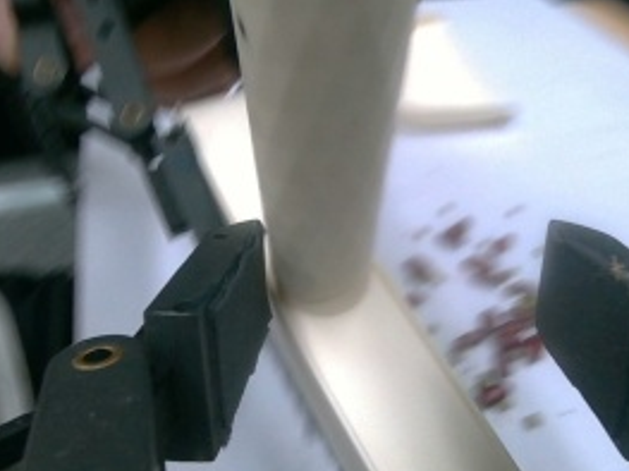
Question: does the surface at (405, 113) sit closer to the lens than the surface at (572, 307) does
Write 1 for yes and 0 for no.
Answer: 0

Question: Can you measure the surface at (324, 228) to the surface at (611, 96)?
Answer: approx. 0.426 m

Question: The surface at (611, 96) or the surface at (324, 228), which one's closer?
Answer: the surface at (324, 228)

